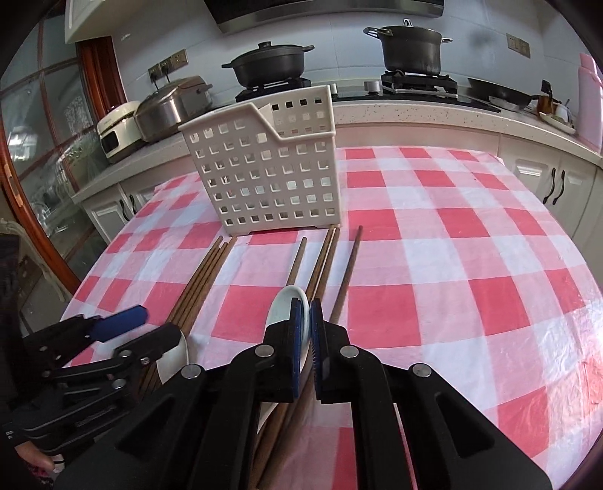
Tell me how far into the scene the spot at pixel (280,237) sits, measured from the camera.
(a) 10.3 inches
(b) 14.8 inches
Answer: (a)
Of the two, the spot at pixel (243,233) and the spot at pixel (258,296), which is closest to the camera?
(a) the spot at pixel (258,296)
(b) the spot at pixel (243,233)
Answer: (a)
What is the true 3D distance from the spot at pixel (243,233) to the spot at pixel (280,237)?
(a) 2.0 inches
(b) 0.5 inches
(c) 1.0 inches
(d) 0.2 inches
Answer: (a)
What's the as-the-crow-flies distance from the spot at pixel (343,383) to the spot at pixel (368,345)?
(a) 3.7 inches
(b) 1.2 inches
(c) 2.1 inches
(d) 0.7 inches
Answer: (a)
